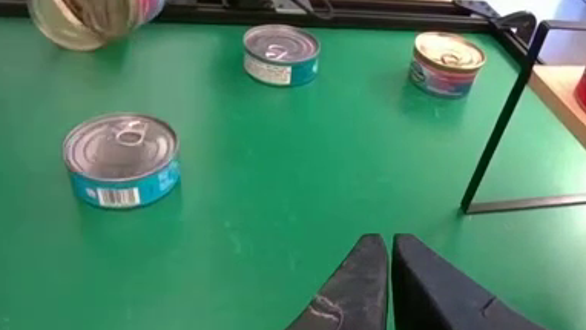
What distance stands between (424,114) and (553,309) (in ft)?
0.836

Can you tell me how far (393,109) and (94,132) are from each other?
0.299m

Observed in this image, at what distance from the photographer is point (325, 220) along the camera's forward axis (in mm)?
411

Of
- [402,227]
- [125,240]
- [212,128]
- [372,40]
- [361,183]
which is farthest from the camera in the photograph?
[372,40]

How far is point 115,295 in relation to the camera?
343 millimetres

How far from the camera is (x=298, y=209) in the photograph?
1.370 feet

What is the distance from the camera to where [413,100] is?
565 mm

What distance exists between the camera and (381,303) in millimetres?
73

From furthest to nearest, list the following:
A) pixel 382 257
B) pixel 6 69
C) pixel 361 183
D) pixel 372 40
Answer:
pixel 372 40 → pixel 6 69 → pixel 361 183 → pixel 382 257

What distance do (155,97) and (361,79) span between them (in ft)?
0.754

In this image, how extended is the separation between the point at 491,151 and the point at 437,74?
197 millimetres

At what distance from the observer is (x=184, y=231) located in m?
0.391

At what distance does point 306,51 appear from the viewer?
56.4 centimetres

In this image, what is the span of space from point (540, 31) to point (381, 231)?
192 mm

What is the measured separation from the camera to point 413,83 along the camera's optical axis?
591 mm

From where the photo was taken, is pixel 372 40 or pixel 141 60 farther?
pixel 372 40

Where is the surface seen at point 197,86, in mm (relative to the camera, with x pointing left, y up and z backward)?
(99, 82, -545)

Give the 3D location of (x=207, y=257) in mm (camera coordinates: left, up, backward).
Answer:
(61, -67, -373)

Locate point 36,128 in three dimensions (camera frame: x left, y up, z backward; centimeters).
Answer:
(22.5, 3.2, -47.0)

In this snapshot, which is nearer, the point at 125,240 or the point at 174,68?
the point at 125,240

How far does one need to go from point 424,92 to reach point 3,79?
43.9cm

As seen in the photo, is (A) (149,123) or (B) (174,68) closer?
(A) (149,123)

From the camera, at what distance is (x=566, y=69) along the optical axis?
0.335 metres
